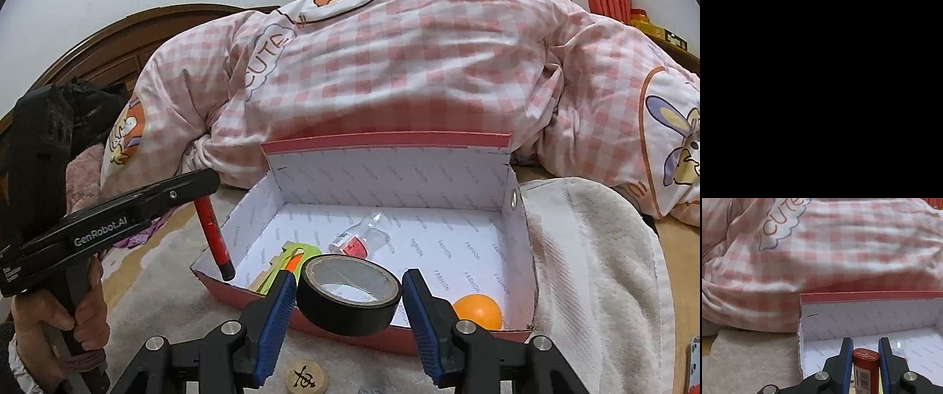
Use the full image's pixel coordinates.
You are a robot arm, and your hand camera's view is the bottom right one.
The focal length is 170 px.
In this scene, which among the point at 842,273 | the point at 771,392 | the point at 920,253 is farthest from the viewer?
the point at 920,253

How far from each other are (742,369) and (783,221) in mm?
233

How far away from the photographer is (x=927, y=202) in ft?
6.795

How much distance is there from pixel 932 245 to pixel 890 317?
6.71 inches

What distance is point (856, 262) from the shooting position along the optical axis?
0.243 metres

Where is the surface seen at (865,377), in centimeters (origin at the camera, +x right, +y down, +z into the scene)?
(2.6, 5.4, 10.3)

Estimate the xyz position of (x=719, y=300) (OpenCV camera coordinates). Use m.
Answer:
(-0.170, 0.006, 0.247)

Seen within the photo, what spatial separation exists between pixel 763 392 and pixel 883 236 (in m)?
0.264

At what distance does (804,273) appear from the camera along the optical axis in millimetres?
241

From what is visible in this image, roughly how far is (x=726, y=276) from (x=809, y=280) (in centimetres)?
14.6

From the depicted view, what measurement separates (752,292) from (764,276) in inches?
1.20

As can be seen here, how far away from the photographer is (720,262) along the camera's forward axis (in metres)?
0.263

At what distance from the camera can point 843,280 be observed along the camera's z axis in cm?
24.4

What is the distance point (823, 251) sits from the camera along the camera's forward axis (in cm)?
24.8

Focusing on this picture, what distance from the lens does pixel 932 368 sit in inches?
8.80

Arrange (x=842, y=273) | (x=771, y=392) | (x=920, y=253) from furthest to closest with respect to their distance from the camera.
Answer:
1. (x=920, y=253)
2. (x=842, y=273)
3. (x=771, y=392)

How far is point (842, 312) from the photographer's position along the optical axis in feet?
0.847

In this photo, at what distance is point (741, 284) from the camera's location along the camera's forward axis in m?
0.252

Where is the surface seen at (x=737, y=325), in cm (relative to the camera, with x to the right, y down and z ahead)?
(-14.5, 4.7, 26.4)

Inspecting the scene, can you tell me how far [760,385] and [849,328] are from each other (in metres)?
0.169

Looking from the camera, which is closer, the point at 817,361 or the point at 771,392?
the point at 771,392

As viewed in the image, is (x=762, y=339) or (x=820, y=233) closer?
(x=820, y=233)
